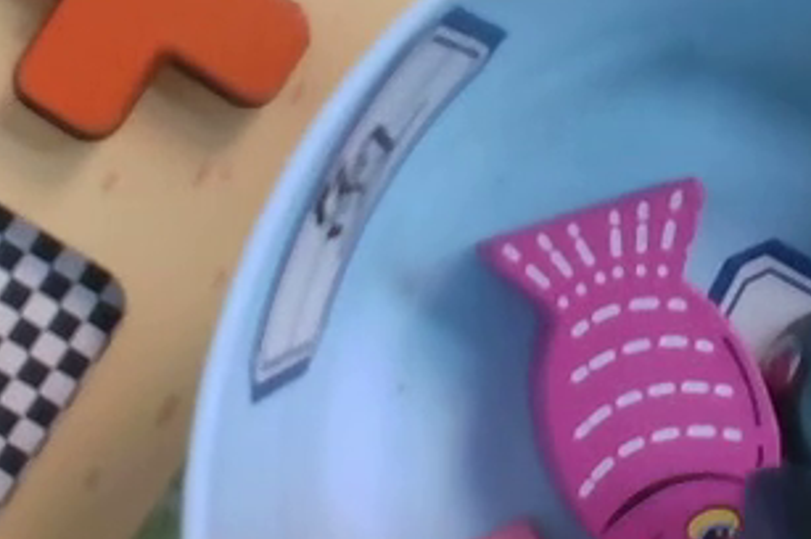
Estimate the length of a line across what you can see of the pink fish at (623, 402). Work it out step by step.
Actual size ≈ 2.2 cm
Endpoints: (539, 430), (753, 360)
Size in the image = √((753 - 539)² + (430 - 360)²) = 225 px
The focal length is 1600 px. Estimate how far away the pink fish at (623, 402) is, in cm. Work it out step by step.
Depth = focal length × actual size / size in the image = 1600 × 2.2 / 225 = 15.6 cm
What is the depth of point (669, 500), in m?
0.153
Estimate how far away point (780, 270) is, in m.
0.164
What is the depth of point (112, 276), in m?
0.168
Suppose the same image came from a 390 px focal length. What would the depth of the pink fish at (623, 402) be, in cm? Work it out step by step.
Depth = focal length × actual size / size in the image = 390 × 2.2 / 225 = 3.8 cm
